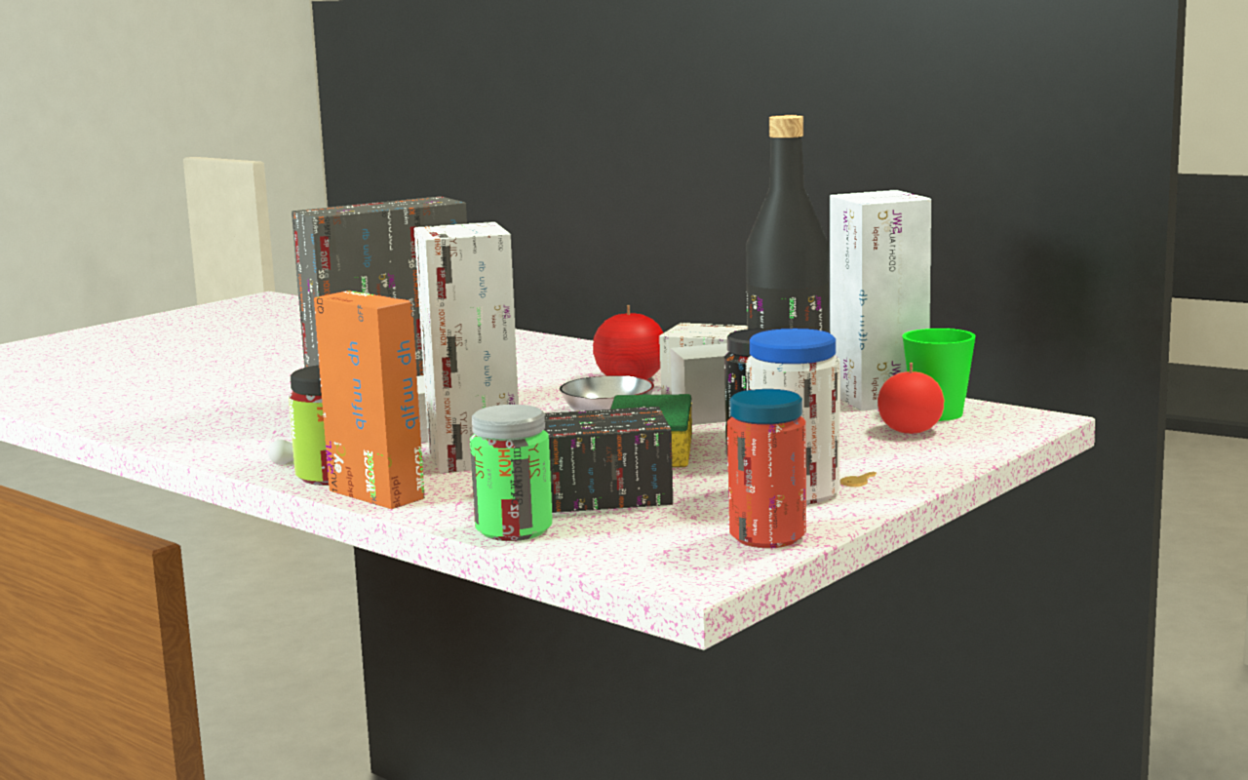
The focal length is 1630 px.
the depth at the box @ <464, 332>, in m? Roughly 1.4 m
How far does the cup @ <943, 363> lie from the point of view of this shot, in m? Roughly 1.6 m
From the camera, how far is the jar @ <766, 468>, in m? Roughly 1.2 m
Distance between the jar @ <766, 468> and the cup @ <943, 363> please
Use m. Roughly 0.4 m
Which of the surface at <956, 88> and the key @ <857, 480> is at the front, depth-wise? The key @ <857, 480>
